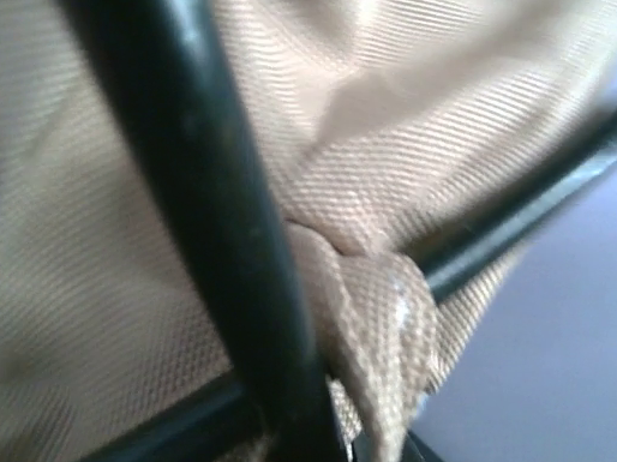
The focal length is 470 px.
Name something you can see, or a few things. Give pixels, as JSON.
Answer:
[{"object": "thick black pole", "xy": [210, 219]}]

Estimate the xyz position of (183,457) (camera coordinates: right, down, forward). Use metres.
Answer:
(-0.025, 0.045, 0.094)

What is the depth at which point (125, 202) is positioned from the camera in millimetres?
167

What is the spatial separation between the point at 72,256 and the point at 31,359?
0.036 m

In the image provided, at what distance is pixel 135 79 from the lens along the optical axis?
0.064 metres

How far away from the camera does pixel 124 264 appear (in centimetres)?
16.4

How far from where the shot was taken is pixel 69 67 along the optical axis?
0.521 feet

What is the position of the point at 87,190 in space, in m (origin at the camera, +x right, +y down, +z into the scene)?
(-0.075, -0.014, 0.164)

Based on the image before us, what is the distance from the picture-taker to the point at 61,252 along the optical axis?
0.530ft

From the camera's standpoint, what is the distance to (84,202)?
164 millimetres

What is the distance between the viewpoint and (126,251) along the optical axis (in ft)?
0.540

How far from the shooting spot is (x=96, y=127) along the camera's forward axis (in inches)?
6.50
